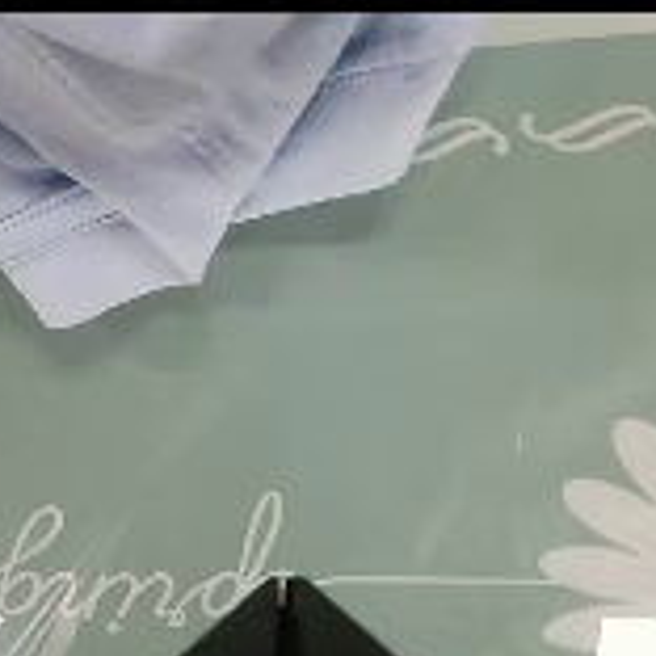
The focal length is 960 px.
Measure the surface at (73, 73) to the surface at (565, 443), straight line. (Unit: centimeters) 15.5
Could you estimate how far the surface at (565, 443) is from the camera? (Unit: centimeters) 25.4
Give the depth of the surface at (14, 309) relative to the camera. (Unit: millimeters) 264
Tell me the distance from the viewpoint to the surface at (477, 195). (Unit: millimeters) 239
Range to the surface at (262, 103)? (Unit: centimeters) 23.9
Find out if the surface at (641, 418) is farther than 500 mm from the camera No
